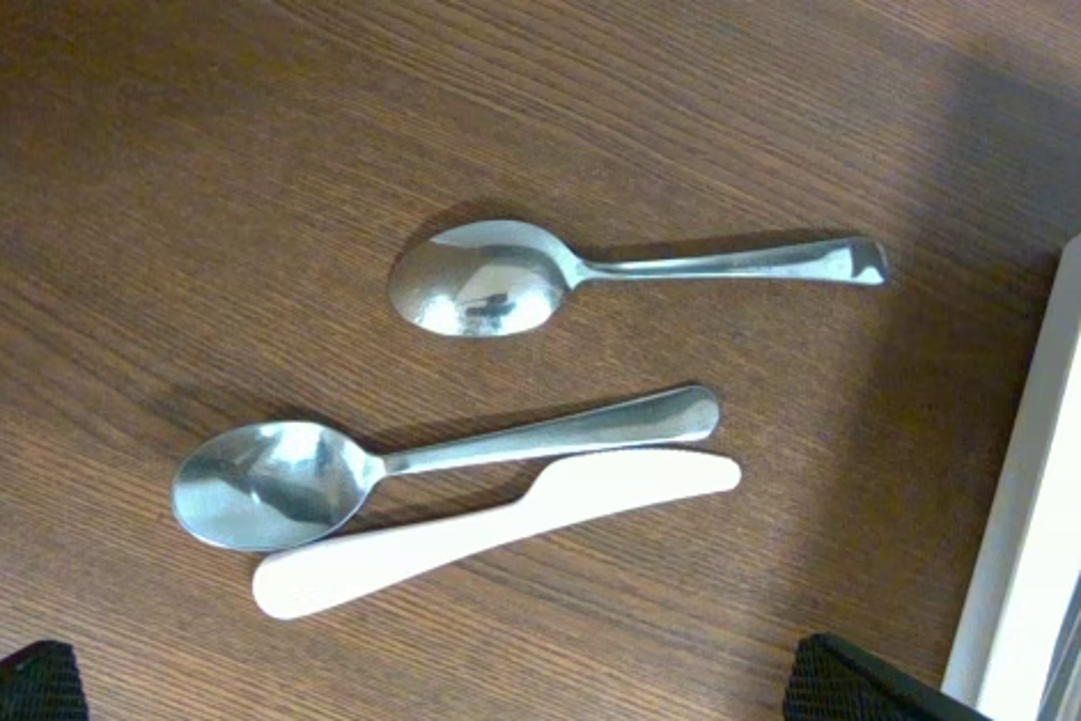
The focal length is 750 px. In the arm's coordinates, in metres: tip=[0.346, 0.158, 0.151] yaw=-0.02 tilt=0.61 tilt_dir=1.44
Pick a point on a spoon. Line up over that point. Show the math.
Spoon: at (480, 283)
Going straight down, the gripper lands at: (399, 584)
Gap right in the image ~ 0.027 m
Gap up in the image ~ 0.106 m
Image right, in the arm's axes = (cos(yaw), sin(yaw)) = (cos(-0.02), sin(-0.02)) = (1.000, -0.020)
Image up, in the arm's axes = (-sin(yaw), cos(yaw)) = (0.020, 1.000)
Move = gap right * image right + gap up * image up = 0.027 * (1.000, -0.020) + 0.106 * (0.020, 1.000) = (0.029, 0.105) m
Goal = tip + move = (0.346, 0.158) + (0.029, 0.105) = (0.375, 0.263) m
Length of the move = sqrt(0.029**2 + 0.105**2) = 0.109 m
Lined up before moving (within 0.02 m)? 0.109 >= 0.02, so no
